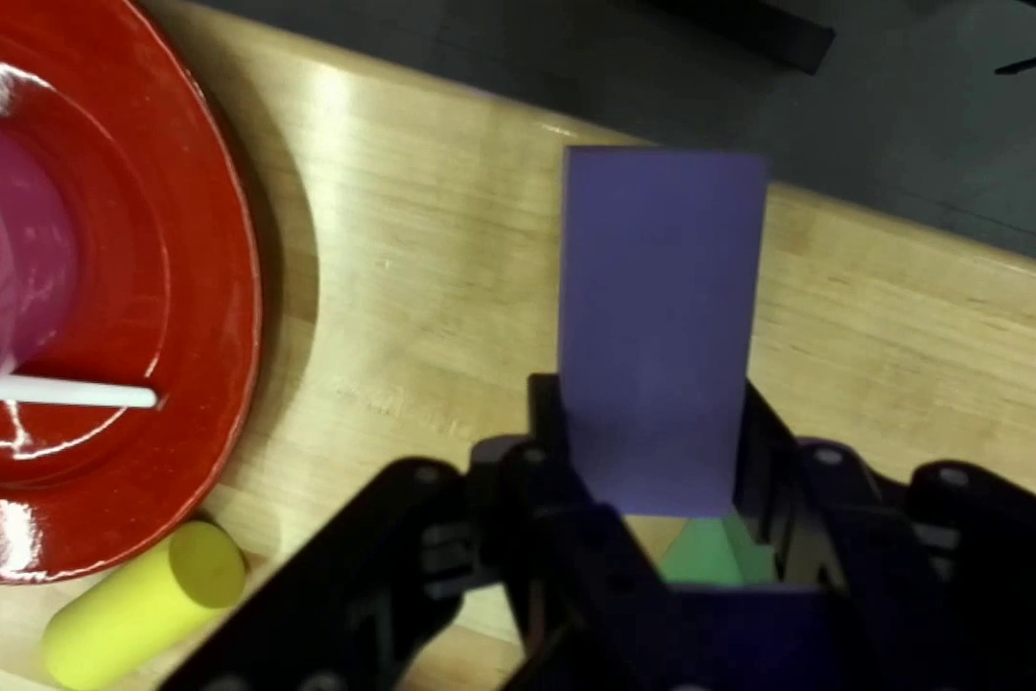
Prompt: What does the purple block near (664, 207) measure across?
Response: About 1.5 inches.

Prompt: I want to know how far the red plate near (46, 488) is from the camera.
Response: About 11.5 inches.

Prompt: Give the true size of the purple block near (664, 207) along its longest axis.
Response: About 2.9 inches.

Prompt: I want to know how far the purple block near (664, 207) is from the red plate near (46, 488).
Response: About 11.3 inches.

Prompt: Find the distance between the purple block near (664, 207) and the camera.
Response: About 5.2 inches.

